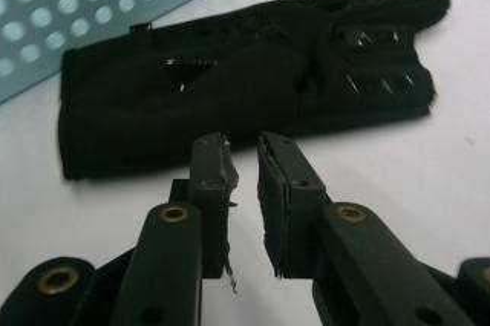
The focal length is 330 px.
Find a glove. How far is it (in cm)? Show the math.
Position in the image: (293, 66)
Endpoints: (60, 115), (412, 45)
Span in pixels = √((412 - 60)² + (115 - 45)²) = 359 px
Actual span ≈ 18.3 cm
Distance from the camera = focal length · actual span / span in pixels = 330 · 18.3 / 359 = 16.8 cm
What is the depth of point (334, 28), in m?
0.178
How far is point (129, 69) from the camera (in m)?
0.175
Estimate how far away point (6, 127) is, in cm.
18.2
